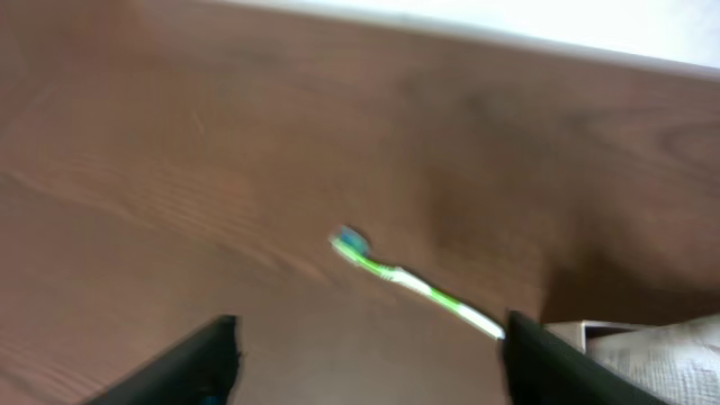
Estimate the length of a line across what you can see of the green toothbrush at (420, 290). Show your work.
Actual span ≈ 18.7 cm
Opposite edges: (335, 235), (496, 339)
Span in the image = √((496 - 335)² + (339 - 235)²) = 192 px
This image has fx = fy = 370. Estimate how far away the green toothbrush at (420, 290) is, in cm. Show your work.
Depth = focal length · actual span / span in the image = 370 · 18.7 / 192 = 36.0 cm
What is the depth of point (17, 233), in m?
0.44
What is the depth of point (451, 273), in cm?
36.6
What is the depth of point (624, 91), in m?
0.42
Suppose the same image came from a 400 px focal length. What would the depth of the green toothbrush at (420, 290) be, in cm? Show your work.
Depth = focal length · actual span / span in the image = 400 · 18.7 / 192 = 39.0 cm
